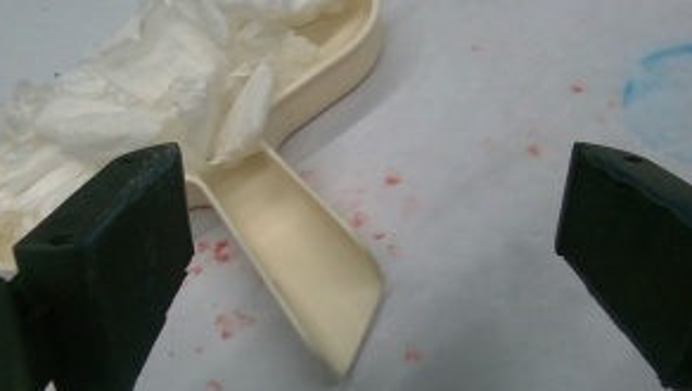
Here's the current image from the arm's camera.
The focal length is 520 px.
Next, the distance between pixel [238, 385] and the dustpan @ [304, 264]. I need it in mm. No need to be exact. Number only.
40
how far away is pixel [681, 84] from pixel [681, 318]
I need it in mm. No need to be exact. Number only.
117
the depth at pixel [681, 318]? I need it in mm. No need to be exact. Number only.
75
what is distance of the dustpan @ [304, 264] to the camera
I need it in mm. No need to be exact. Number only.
161
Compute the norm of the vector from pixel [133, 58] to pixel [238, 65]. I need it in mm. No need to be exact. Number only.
37
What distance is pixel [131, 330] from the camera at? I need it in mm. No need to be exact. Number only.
81
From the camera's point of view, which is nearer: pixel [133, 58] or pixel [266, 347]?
pixel [266, 347]
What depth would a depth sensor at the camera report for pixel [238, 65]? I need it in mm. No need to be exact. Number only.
181
